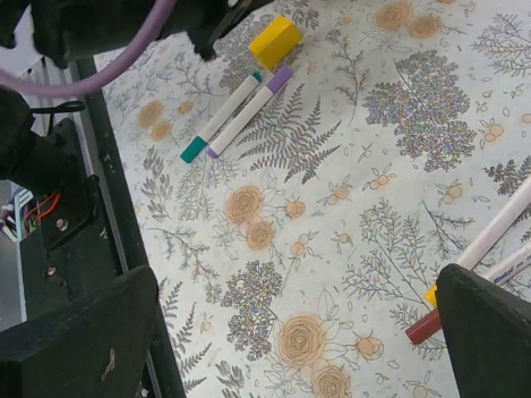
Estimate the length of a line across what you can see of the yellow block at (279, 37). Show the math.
Actual size ~ 5.4 cm
Opposite edges: (257, 60), (293, 24)
Apparent size = sqrt((293 - 257)**2 + (60 - 24)**2) = 51 px
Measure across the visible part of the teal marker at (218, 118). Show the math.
Actual size ~ 12.2 cm
Opposite edges: (183, 160), (258, 74)
Apparent size = sqrt((258 - 183)**2 + (160 - 74)**2) = 114 px
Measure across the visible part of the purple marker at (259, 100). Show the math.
Actual size ~ 12.2 cm
Opposite edges: (210, 154), (289, 68)
Apparent size = sqrt((289 - 210)**2 + (154 - 68)**2) = 117 px
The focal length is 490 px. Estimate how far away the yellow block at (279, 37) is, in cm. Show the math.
Depth = focal length * actual size / apparent size = 490 * 5.4 / 51 = 51.9 cm
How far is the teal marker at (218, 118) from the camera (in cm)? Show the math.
Depth = focal length * actual size / apparent size = 490 * 12.2 / 114 = 52.4 cm
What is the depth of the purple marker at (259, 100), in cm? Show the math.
Depth = focal length * actual size / apparent size = 490 * 12.2 / 117 = 51.1 cm
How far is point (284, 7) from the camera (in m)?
0.571
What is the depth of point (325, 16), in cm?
53.0
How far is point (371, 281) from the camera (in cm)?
37.3
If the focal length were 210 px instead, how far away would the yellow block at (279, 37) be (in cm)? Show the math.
Depth = focal length * actual size / apparent size = 210 * 5.4 / 51 = 22.2 cm
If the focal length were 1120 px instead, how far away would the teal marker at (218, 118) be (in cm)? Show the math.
Depth = focal length * actual size / apparent size = 1120 * 12.2 / 114 = 119.9 cm
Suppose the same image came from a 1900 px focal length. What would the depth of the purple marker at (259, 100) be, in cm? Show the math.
Depth = focal length * actual size / apparent size = 1900 * 12.2 / 117 = 198.1 cm
